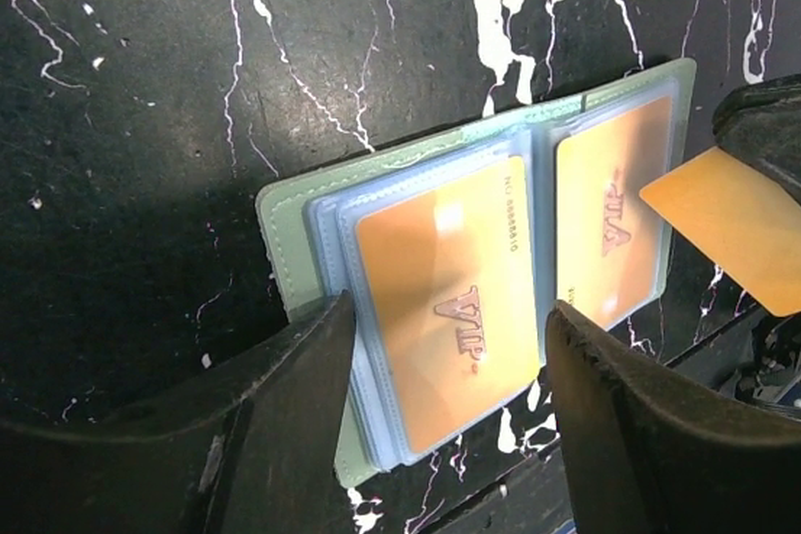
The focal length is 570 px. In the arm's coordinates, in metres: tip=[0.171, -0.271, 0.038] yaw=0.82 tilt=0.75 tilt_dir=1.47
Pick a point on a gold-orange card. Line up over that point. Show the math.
Gold-orange card: pixel (445, 253)
Where the gripper would land: (418, 291)
Offset right in the picture ≈ 0.009 m
Offset up in the picture ≈ 0.008 m
Picture right, in the arm's axes = (cos(yaw), sin(yaw)) = (cos(0.82), sin(0.82)) = (0.682, 0.731)
Picture up, in the arm's axes = (-sin(yaw), cos(yaw)) = (-0.731, 0.682)
Move = offset right · picture right + offset up · picture up = 0.009 · (0.682, 0.731) + 0.008 · (-0.731, 0.682) = (0.000, 0.012) m
New position = tip + move = (0.171, -0.271) + (0.000, 0.012) = (0.171, -0.259) m
Length of the move = √(0.000² + 0.012²) = 0.012 m
Lined up before moving (within 0.02 m)? 0.012 < 0.02, so yes
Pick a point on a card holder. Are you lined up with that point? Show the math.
Card holder: pixel (416, 401)
Where the gripper would land: (418, 291)
Offset right in the picture ≈ -0.003 m
Offset up in the picture ≈ -0.038 m
Picture right, in the arm's axes = (cos(yaw), sin(yaw)) = (cos(0.82), sin(0.82)) = (0.682, 0.731)
Picture up, in the arm's axes = (-sin(yaw), cos(yaw)) = (-0.731, 0.682)
Move = offset right · picture right + offset up · picture up = -0.003 · (0.682, 0.731) + (-0.038) · (-0.731, 0.682) = (0.026, -0.028) m
New position = tip + move = (0.171, -0.271) + (0.026, -0.028) = (0.197, -0.299) m
Length of the move = √(0.026² + (-0.028)²) = 0.038 m
Lined up (within 0.02 m)? 0.038 ≥ 0.02, so no
